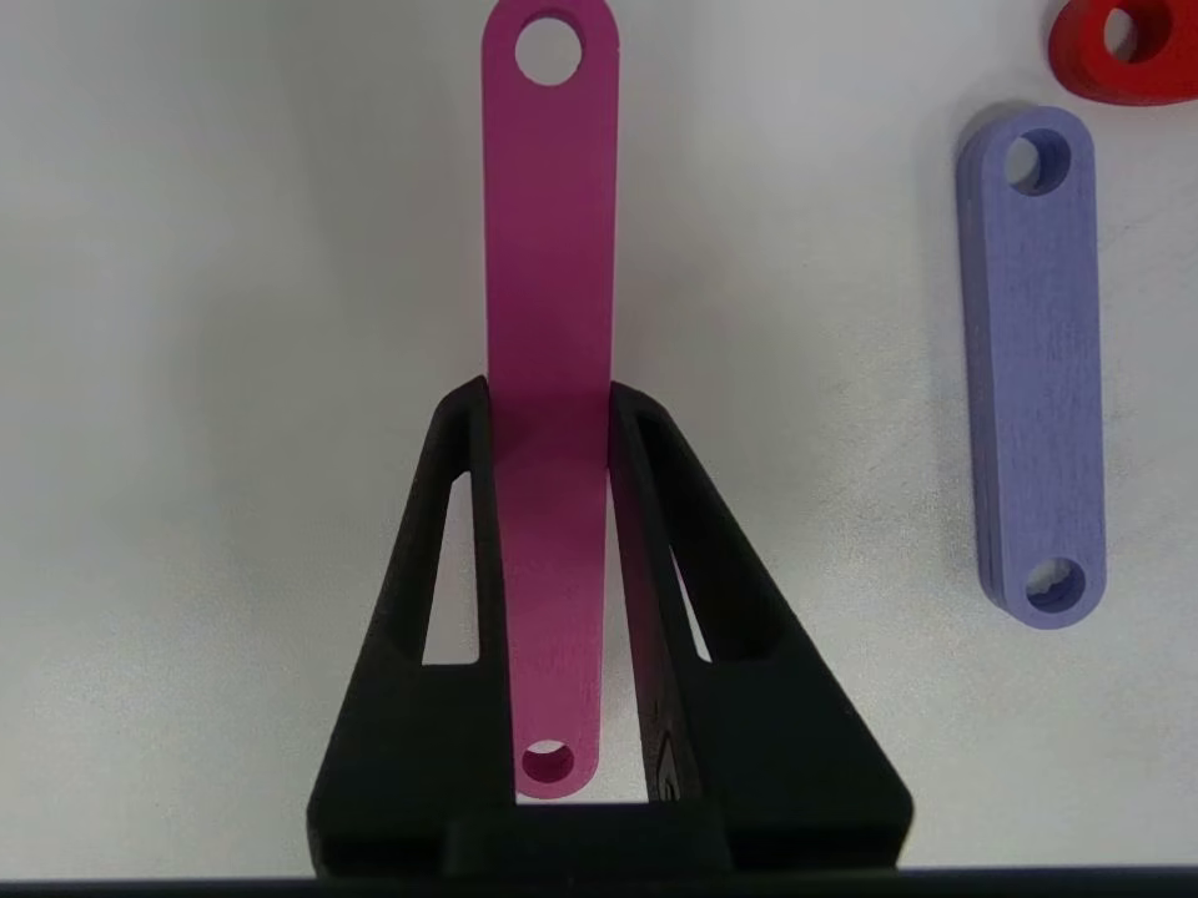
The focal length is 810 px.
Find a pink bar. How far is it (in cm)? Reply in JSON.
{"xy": [545, 122], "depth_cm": 10.6}
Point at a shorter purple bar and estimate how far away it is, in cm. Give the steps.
Pixel: (1028, 222)
Endpoints: (1023, 112), (1039, 628)
Size in the image = √((1039 − 1023)² + (628 − 112)²) = 516 px
True size ≈ 8.7 cm
Depth = focal length × true size / size in the image = 810 × 8.7 / 516 = 13.7 cm
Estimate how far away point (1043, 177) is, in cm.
13.2
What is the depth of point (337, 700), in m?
0.15
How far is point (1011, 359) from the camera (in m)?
0.13
